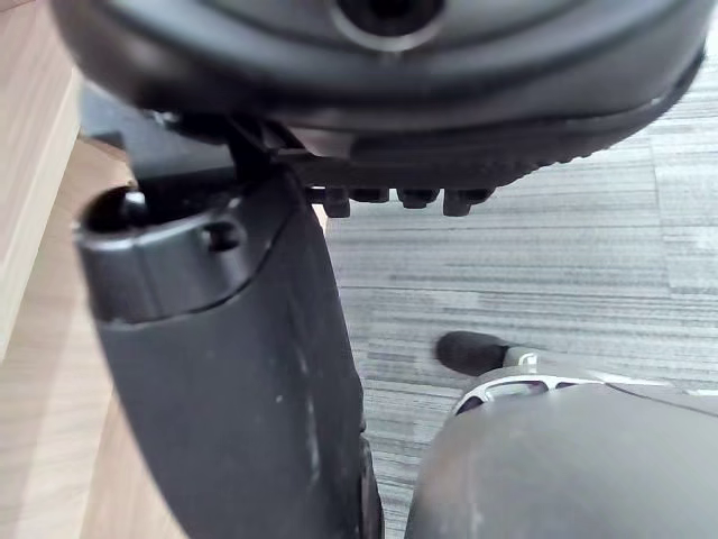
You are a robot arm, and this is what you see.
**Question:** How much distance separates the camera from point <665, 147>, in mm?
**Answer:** Roughly 542 millimeters.

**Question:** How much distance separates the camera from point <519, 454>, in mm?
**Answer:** Roughly 94 millimeters.

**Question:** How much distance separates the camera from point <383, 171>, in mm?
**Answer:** Roughly 71 millimeters.

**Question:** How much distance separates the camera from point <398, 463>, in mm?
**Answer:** Roughly 556 millimeters.

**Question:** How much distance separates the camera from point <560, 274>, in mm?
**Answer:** Roughly 547 millimeters.

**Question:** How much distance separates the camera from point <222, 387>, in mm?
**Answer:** Roughly 51 millimeters.

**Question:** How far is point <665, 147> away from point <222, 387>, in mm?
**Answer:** Roughly 735 millimeters.

